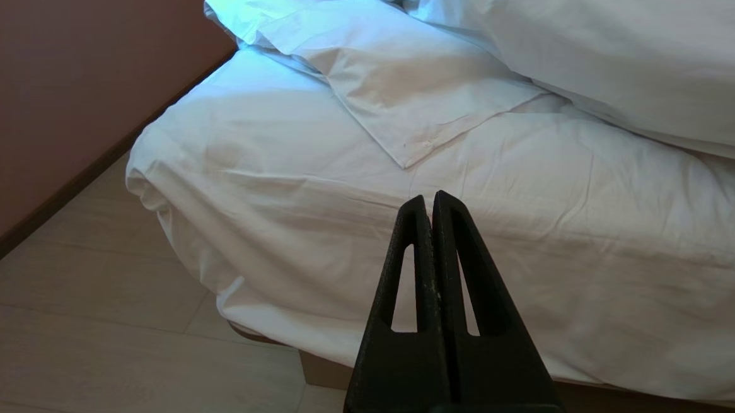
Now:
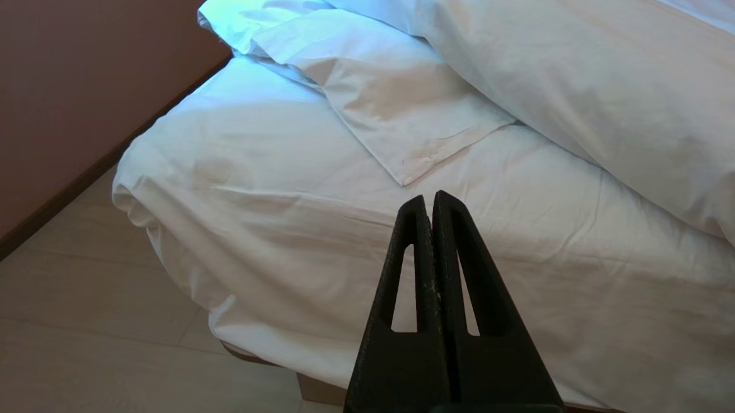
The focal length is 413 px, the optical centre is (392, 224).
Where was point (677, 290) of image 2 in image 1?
[665, 266]
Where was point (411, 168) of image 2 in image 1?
[412, 151]
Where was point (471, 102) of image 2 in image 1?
[469, 90]
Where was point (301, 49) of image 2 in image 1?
[305, 40]
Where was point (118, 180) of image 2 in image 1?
[132, 165]
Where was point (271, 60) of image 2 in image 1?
[276, 51]
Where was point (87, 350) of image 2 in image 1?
[96, 337]
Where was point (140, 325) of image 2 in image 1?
[147, 312]
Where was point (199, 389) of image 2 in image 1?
[206, 374]
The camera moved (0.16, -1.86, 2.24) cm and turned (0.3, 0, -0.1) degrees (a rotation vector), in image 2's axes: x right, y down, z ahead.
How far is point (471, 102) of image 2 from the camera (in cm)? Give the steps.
Same point in image 1: (469, 90)
Lens distortion: small
Without the rotation = (469, 90) rotated by (-0.3, 0, 0.1) degrees = (469, 93)
Disparity in y = 93 - 102 = -9 px, too small to triangulate
Depth by eye ~ 51.7 cm
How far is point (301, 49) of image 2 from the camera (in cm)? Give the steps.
Same point in image 1: (305, 40)
Lens distortion: small
Without the rotation = (305, 40) rotated by (-0.3, 0, 0.1) degrees = (306, 42)
Disparity in y = 42 - 49 = -7 px, too small to triangulate
Depth by eye ~ 52.8 cm
